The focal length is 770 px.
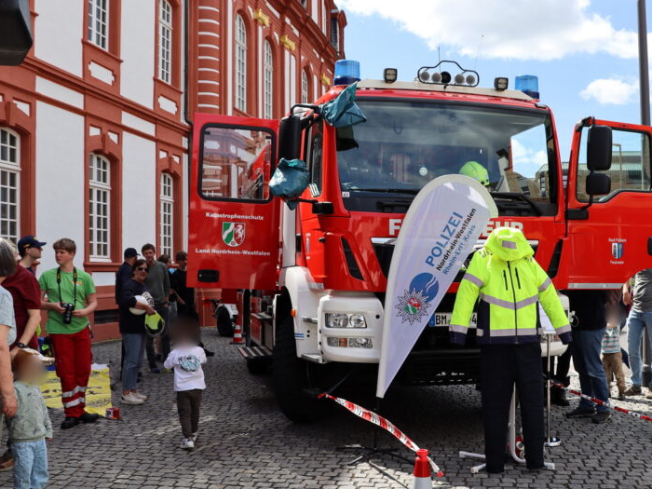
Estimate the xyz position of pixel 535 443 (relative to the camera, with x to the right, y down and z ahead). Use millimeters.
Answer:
(1564, 1492, 5662)

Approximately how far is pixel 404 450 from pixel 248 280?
2797mm

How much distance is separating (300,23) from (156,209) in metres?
13.4

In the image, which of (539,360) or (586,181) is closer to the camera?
(539,360)

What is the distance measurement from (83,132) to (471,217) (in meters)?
11.3

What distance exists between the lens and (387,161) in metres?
6.61

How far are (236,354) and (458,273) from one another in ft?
27.2

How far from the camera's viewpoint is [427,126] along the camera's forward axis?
682 cm

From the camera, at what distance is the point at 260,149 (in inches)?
329

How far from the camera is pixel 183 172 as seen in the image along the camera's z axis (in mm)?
20043

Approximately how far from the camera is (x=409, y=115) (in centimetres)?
681

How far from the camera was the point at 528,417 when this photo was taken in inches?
222

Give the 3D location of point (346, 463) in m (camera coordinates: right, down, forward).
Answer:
(0.16, 1.72, 6.05)

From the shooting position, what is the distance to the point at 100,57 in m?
16.1

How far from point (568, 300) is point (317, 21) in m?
28.3

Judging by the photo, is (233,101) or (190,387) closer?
(190,387)

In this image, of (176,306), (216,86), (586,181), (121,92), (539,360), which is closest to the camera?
(539,360)

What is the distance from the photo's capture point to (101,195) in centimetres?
1657

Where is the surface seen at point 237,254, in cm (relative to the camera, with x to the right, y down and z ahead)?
(-93, 11, 830)

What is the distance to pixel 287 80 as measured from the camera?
92.5 feet

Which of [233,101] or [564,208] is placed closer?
[564,208]

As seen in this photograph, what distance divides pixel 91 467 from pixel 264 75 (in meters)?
20.8

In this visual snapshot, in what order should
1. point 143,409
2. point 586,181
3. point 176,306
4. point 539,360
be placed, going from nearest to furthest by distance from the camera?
1. point 539,360
2. point 586,181
3. point 143,409
4. point 176,306
